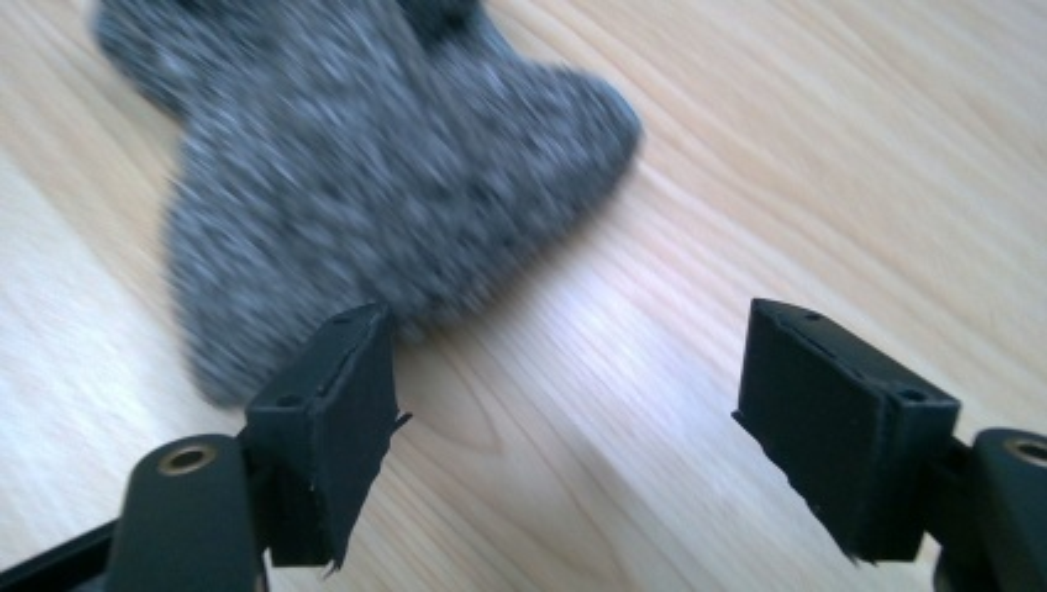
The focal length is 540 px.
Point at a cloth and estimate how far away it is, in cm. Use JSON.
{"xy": [371, 173], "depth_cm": 11.3}
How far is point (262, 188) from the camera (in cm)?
11.2
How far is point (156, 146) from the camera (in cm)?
15.2
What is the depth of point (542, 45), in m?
0.195
